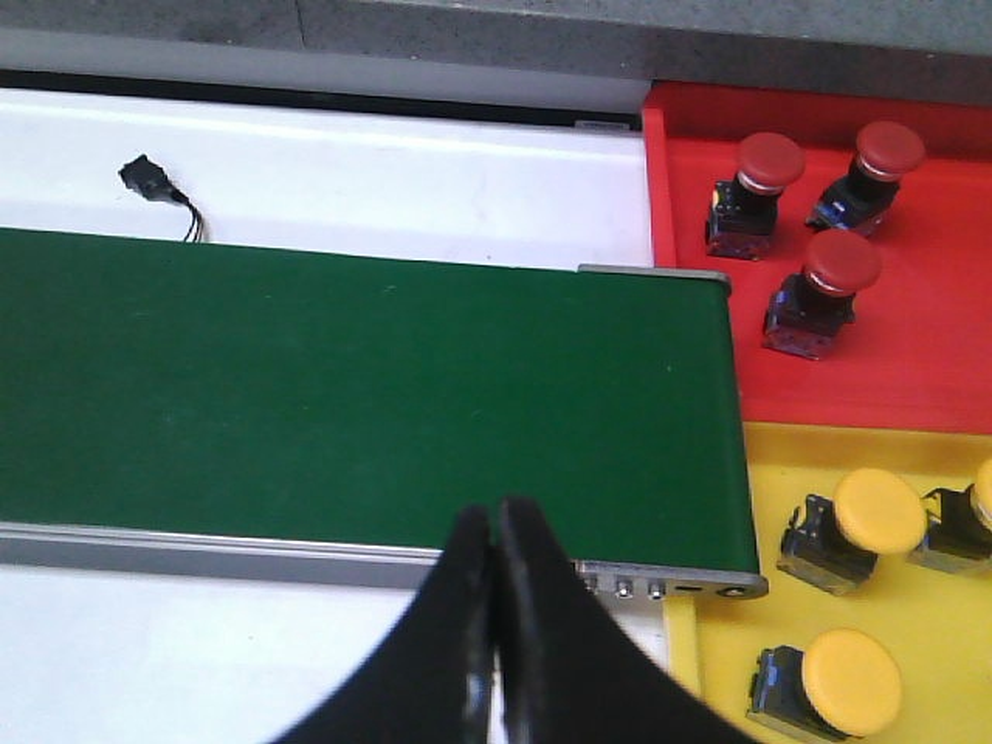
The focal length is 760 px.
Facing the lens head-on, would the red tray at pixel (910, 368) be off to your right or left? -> left
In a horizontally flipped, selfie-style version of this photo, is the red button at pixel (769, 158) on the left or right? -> left
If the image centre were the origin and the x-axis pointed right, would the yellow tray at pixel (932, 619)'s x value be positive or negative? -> positive
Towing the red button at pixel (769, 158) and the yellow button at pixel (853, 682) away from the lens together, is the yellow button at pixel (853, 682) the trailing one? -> yes
